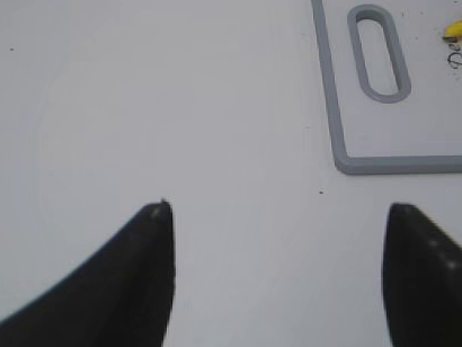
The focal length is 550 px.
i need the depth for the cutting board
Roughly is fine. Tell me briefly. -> Close to 43 centimetres.
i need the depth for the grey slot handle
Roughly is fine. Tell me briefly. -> Close to 49 centimetres.
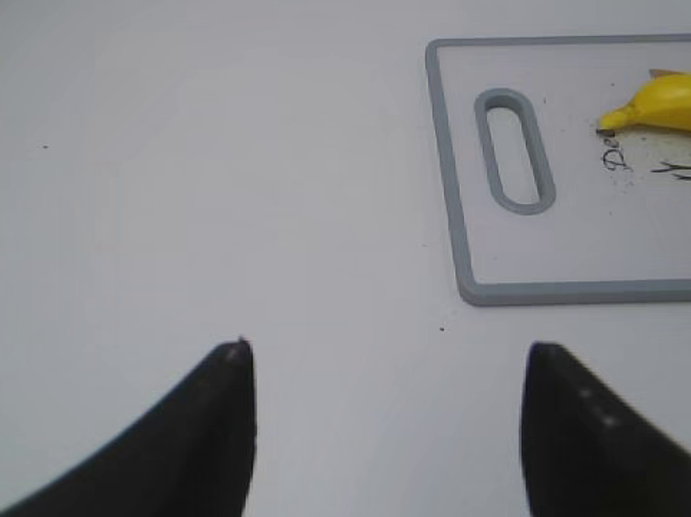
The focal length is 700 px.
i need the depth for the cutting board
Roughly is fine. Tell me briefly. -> Close to 43 centimetres.
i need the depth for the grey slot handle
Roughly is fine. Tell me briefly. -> Close to 49 centimetres.
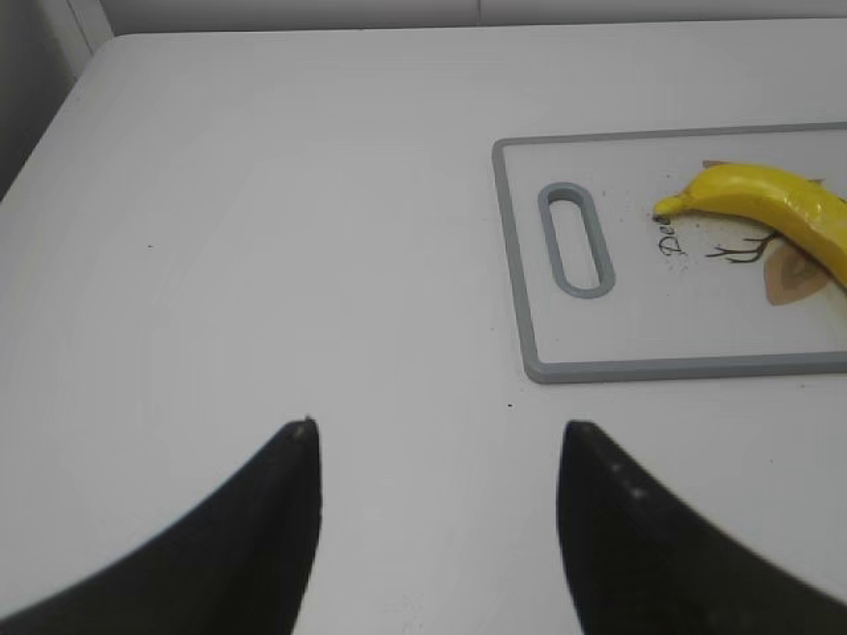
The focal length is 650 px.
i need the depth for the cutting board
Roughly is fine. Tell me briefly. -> Close to 42 centimetres.
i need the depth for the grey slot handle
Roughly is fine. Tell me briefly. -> Close to 49 centimetres.
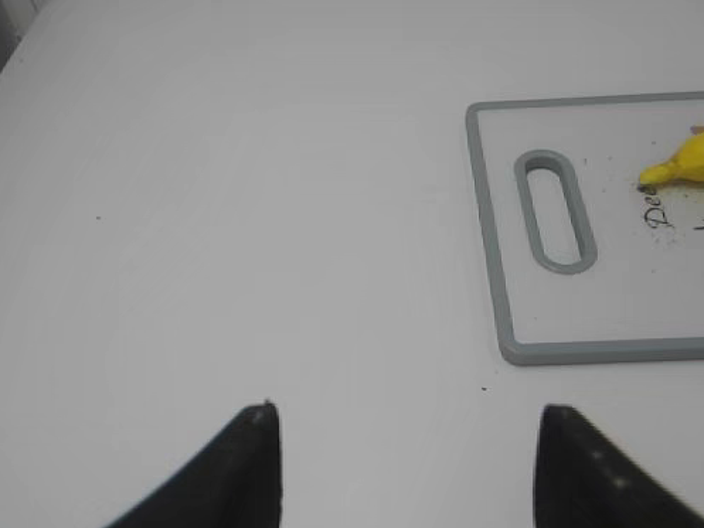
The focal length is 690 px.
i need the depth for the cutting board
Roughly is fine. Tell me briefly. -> Close to 42 centimetres.
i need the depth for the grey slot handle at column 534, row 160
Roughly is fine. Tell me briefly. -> Close to 49 centimetres.
